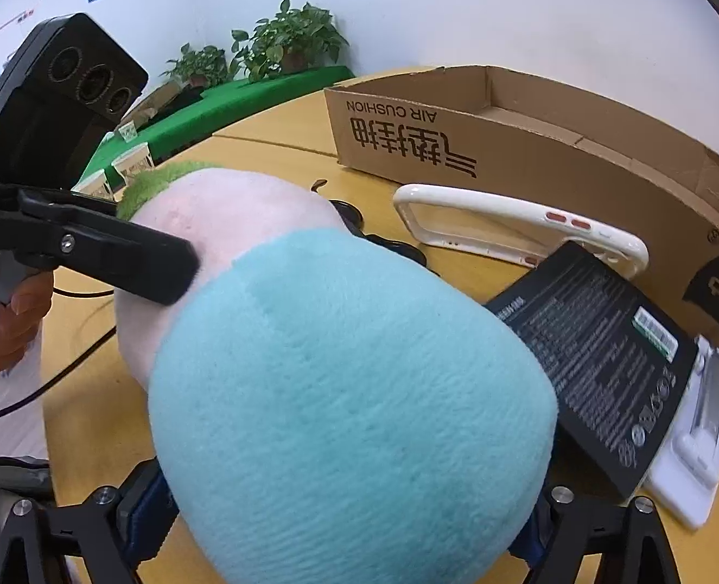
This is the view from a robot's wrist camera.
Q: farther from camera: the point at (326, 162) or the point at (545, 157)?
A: The point at (326, 162).
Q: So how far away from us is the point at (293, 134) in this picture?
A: Roughly 0.418 m.
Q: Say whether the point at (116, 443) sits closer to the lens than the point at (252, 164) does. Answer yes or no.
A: Yes.
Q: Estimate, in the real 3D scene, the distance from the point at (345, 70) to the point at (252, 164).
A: Roughly 1.077 m.
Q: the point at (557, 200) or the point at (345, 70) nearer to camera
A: The point at (557, 200).
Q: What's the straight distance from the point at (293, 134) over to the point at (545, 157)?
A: Roughly 0.343 m.
